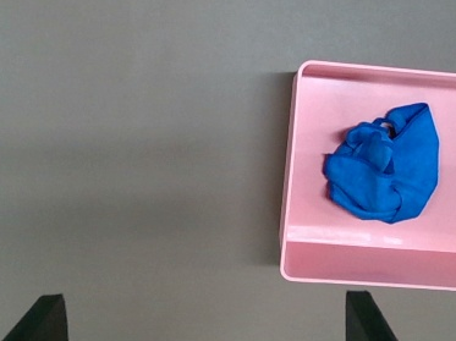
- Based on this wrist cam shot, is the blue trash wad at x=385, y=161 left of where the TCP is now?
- No
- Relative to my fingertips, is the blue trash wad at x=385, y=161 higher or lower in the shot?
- Higher
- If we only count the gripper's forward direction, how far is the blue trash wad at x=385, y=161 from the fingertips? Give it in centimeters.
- ~39.2 cm
